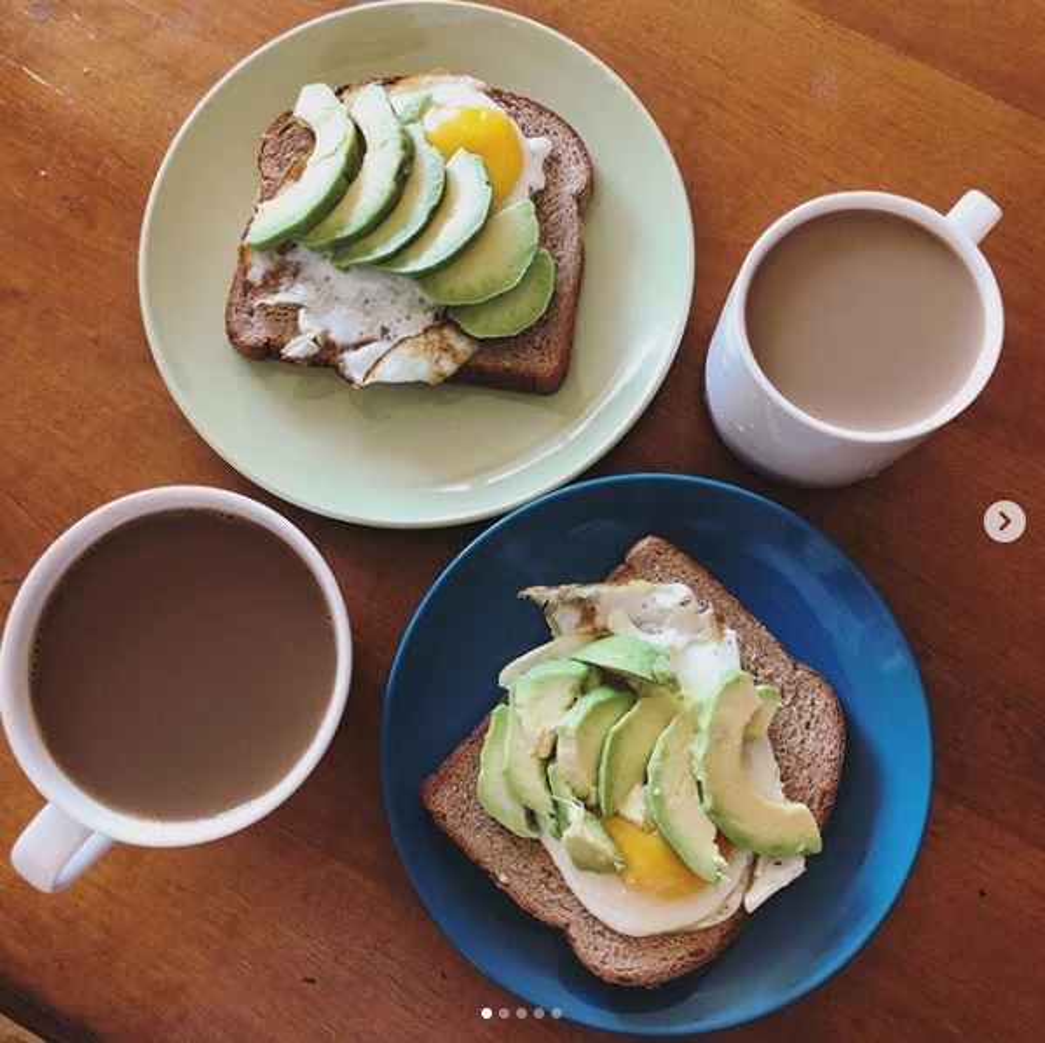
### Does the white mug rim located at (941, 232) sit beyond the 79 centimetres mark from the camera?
No

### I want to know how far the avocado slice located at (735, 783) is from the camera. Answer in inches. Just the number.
24.3

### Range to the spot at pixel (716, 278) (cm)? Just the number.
68.1

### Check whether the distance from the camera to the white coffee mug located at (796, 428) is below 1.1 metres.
Yes

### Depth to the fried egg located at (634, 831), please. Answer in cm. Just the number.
62.0

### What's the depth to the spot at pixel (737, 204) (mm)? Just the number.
684

